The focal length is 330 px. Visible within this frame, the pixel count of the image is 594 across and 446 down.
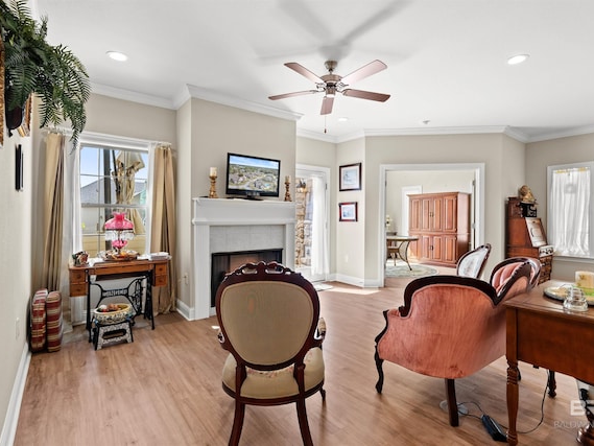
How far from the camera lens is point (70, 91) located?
170 centimetres

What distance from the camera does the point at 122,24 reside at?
2756mm

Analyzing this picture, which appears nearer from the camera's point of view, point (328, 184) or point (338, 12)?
point (338, 12)

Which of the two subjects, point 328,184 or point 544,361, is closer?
point 544,361

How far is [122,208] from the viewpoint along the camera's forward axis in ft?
13.9

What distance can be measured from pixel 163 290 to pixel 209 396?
2263mm

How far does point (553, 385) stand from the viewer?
229 centimetres

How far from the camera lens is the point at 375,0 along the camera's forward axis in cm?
238

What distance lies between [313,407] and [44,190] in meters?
3.53

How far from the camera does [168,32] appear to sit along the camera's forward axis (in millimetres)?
2861

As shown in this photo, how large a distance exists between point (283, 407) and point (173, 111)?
393 centimetres

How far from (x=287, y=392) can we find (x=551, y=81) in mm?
4413

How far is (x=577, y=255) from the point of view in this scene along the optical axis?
5.62 m

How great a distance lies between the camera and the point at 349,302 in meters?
4.92

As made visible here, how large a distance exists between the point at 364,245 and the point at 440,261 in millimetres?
3981

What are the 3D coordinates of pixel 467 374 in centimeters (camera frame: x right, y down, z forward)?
(106, 94, 199)

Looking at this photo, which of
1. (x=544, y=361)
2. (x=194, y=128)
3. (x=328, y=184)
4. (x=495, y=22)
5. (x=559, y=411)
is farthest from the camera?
(x=328, y=184)

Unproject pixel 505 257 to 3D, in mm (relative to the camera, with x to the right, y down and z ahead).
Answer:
(3706, 611, 5677)

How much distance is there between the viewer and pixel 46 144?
3.56 m

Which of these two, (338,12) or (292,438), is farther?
(338,12)

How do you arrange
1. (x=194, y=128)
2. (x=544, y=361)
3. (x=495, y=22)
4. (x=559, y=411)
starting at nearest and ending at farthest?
1. (x=544, y=361)
2. (x=559, y=411)
3. (x=495, y=22)
4. (x=194, y=128)

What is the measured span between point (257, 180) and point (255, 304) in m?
3.14

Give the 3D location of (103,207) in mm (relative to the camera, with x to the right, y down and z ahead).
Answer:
(-2393, -194, 4125)
